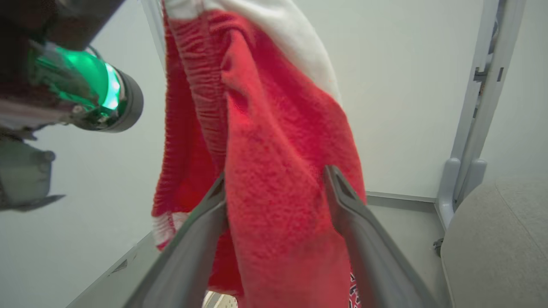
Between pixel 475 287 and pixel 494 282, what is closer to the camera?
pixel 494 282

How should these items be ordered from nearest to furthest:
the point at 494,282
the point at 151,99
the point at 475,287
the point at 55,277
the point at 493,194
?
the point at 494,282 → the point at 475,287 → the point at 493,194 → the point at 55,277 → the point at 151,99

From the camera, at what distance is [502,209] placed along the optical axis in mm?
316

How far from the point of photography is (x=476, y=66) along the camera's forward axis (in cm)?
50.1

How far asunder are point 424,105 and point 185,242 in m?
0.703

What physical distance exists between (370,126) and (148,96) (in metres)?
0.713

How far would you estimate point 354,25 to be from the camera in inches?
22.05

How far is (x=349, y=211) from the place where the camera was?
0.268 ft

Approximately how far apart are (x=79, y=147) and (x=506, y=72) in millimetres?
1074

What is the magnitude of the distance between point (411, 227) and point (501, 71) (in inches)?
19.60

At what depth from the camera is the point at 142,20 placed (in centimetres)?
63.1

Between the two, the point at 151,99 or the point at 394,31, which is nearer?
the point at 394,31

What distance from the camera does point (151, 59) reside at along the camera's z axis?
0.669 meters

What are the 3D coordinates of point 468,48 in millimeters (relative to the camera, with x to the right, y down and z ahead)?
(479, -257, 492)

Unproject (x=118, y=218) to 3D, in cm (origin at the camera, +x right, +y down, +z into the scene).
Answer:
(-46.2, 19.5, 61.4)

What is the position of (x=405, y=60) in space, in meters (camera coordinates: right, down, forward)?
(0.353, -0.250, 0.552)

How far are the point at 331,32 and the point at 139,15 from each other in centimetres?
58.1

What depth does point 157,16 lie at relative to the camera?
0.665 m

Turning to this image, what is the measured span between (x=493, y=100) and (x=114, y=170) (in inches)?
41.12

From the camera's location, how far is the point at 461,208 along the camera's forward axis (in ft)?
1.393

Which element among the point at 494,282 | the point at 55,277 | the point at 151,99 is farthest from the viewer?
the point at 151,99

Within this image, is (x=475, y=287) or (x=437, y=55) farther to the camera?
(x=437, y=55)

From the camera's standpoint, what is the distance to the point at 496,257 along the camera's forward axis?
28.1 centimetres
